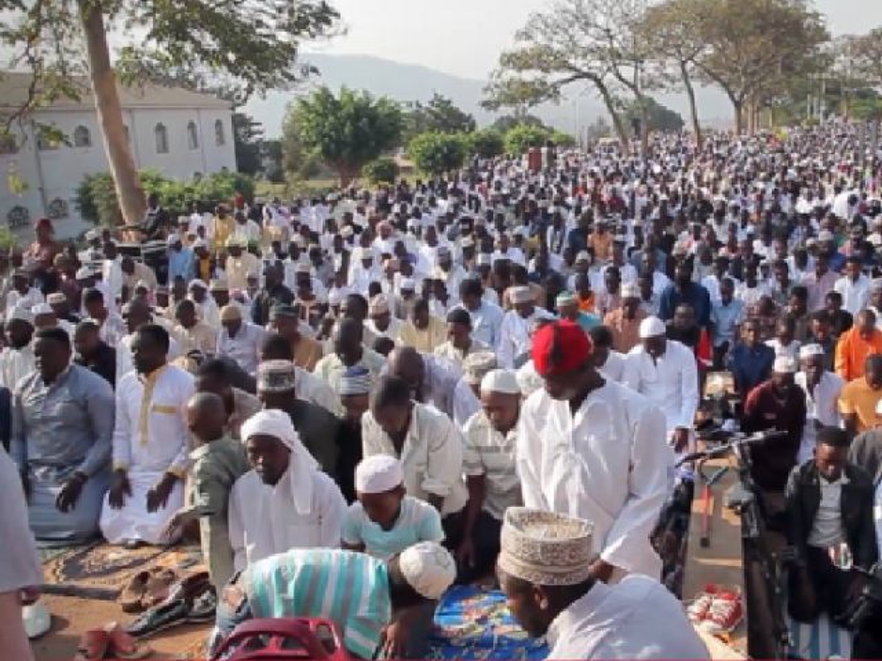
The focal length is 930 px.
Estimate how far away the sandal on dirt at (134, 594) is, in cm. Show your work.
Edges: (141, 570), (131, 613)
Physical span ≈ 22.6 cm
Span in pixels = √((141 − 131)² + (613 − 570)²) = 44 px
Depth = focal length × physical span / span in pixels = 930 × 22.6 / 44 = 477.7 cm
